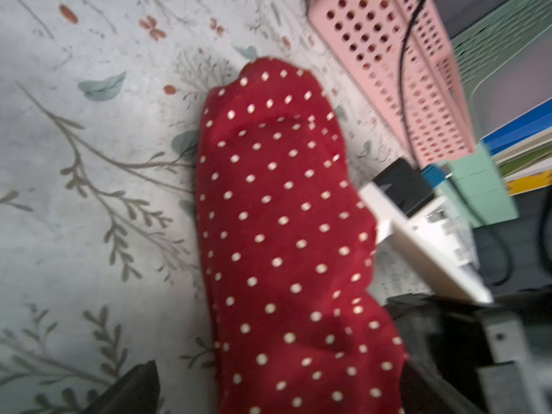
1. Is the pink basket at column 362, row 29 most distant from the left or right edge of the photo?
left
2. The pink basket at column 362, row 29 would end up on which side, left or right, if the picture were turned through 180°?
left
